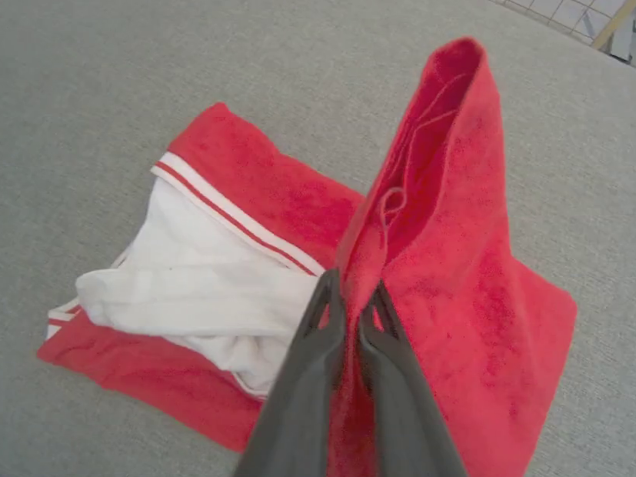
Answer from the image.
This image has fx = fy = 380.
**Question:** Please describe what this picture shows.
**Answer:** A gripper holds up part of a crumpled red fabric item, with red and white fabric spread beside it on a grey surface.

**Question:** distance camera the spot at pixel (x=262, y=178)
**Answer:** 22.8 centimeters

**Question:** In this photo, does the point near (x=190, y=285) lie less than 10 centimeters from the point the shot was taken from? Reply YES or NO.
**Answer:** NO

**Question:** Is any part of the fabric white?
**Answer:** Yes, part of it is white.

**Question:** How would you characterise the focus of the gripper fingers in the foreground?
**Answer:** Blurred

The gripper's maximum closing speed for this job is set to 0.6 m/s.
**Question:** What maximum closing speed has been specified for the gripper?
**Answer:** 0.6 m/s

